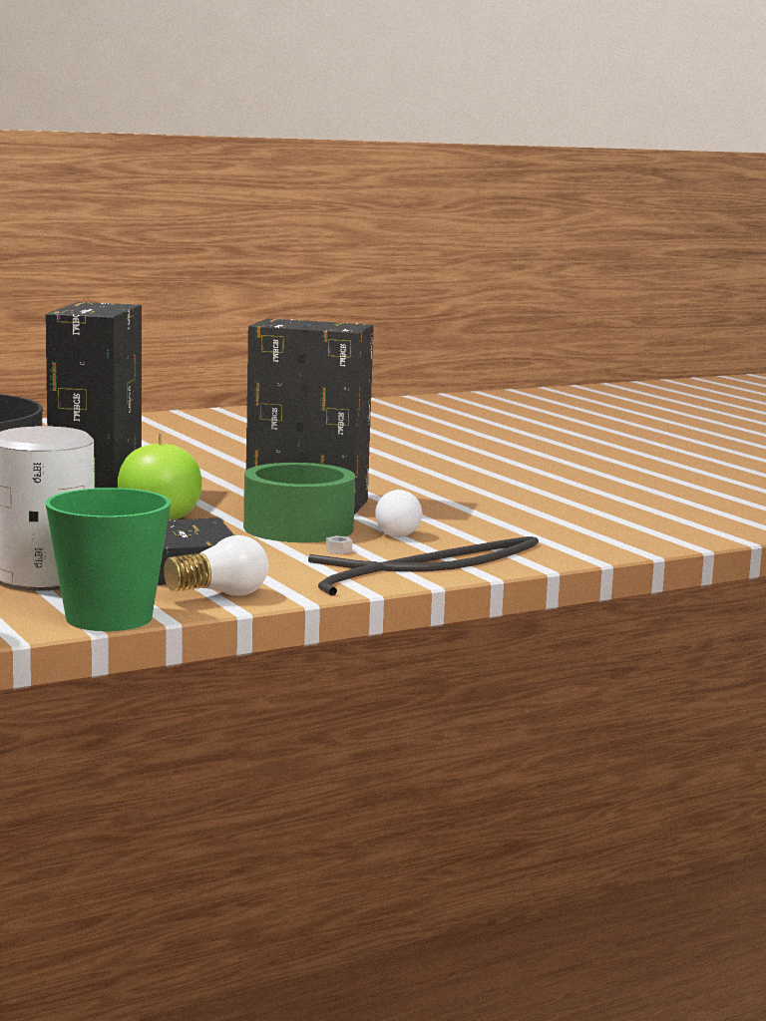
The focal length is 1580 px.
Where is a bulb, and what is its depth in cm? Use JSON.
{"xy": [220, 567], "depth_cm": 113.8}
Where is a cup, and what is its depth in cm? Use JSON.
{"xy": [108, 554], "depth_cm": 105.3}
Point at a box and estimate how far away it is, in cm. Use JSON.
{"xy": [97, 379], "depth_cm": 135.9}
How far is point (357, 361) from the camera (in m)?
1.378
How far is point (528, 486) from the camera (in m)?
1.559
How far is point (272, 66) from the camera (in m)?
3.895
